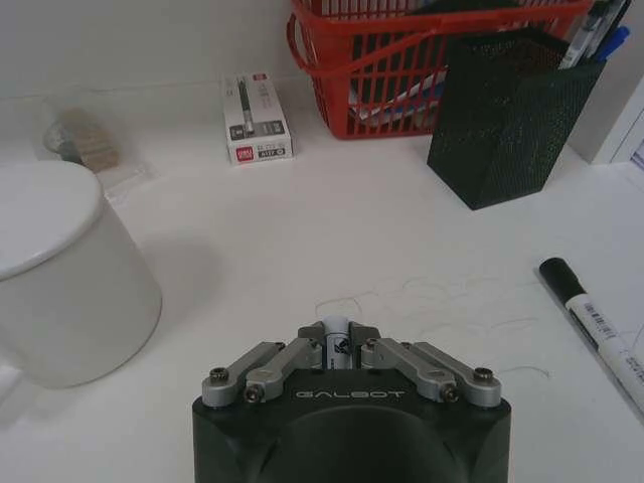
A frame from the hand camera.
Between point (400, 227) and point (480, 96), what's the distance?
1: 4.3 inches 2: 7.4 inches 3: 12.7 inches
1: 4.3 inches
Looking at this photo, would you say point (71, 44) is nearer to the camera than point (632, 294)?
1: No 2: Yes
1: No
Could you estimate how far point (562, 98) is from the camera?
1: 4.9 inches 2: 7.1 inches 3: 10.3 inches
3: 10.3 inches
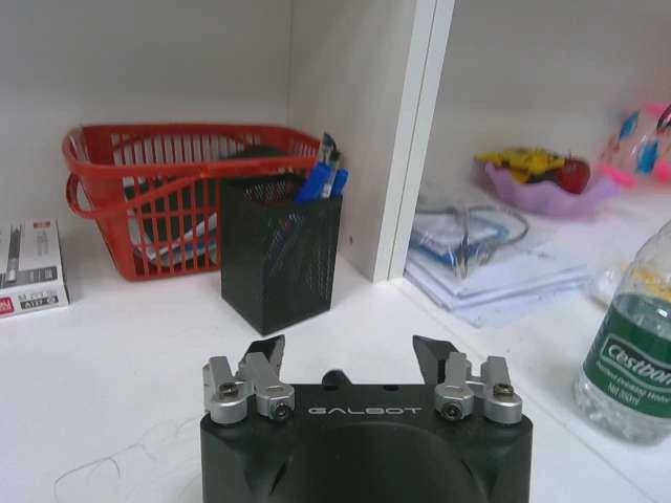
Between the holder located at (280, 250) and the red basket located at (169, 193), what's the distance?
1: 3.0 inches 2: 6.0 inches 3: 4.2 inches 4: 2.1 inches
3: 4.2 inches
Looking at this photo, would you say the red basket located at (169, 193) is nearer to the camera than point (555, 454)?
1: No 2: Yes
1: No
Could you estimate how far the holder located at (280, 250) is from the camera?
1: 12.0 inches 2: 24.2 inches
1: 12.0 inches
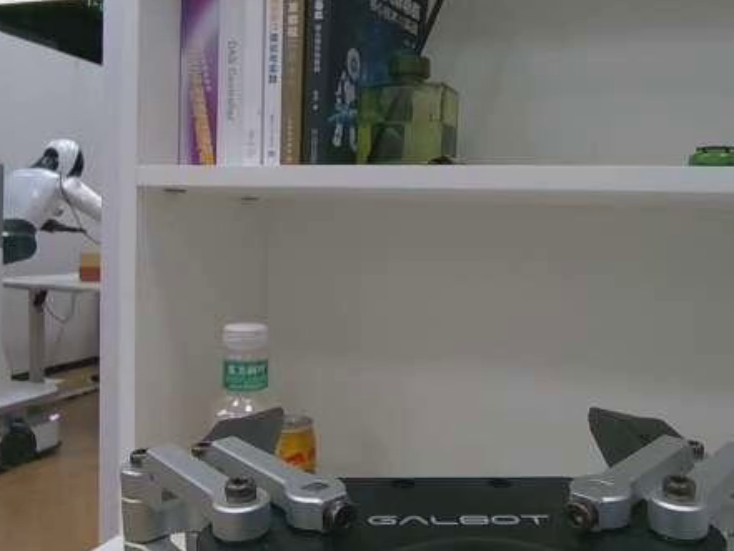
Between point (518, 218) and point (7, 303), what's the distance?
1: 156.4 inches 2: 94.7 inches
1: 156.4 inches
Looking at this photo, would you say point (332, 183) is nearer to the camera than point (518, 218)?
1: No 2: Yes
2: Yes
Could you estimate how far point (7, 303) is from the camera?
1: 55.7 inches 2: 93.2 inches 3: 33.3 inches 4: 156.0 inches
4: 156.0 inches
